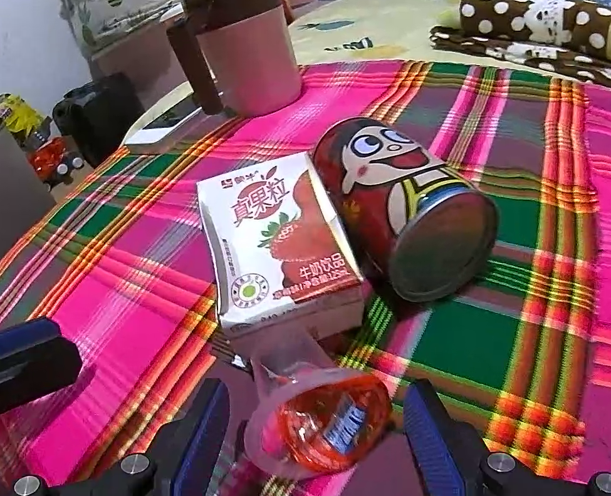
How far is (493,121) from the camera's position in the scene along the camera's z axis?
0.788 ft

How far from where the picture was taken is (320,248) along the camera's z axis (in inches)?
5.31

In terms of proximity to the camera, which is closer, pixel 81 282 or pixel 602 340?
pixel 602 340

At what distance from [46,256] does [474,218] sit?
317 millimetres

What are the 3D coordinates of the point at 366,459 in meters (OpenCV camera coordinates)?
(0.020, 0.069, 0.112)

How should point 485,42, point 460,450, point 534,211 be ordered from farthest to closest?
point 485,42
point 534,211
point 460,450

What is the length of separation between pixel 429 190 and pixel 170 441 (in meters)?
0.11

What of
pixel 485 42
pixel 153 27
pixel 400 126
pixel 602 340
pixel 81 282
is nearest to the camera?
pixel 602 340

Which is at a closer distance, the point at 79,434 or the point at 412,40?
the point at 79,434

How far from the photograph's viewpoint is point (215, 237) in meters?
0.14

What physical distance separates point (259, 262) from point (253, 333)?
0.03 metres

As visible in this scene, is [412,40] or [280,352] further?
[412,40]

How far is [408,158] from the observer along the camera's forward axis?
0.14m

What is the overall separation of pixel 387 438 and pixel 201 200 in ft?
0.37

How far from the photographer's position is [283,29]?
31.0 centimetres

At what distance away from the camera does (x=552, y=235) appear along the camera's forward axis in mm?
157

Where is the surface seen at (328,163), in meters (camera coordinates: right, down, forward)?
(0.010, -0.038, 0.170)

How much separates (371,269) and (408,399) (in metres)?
0.07

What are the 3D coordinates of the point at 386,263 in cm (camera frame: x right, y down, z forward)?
(2.8, 0.5, 13.3)

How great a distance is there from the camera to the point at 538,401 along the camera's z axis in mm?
107

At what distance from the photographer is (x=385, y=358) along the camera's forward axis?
138 mm

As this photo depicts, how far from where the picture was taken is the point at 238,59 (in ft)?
0.99

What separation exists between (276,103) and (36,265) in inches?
10.09
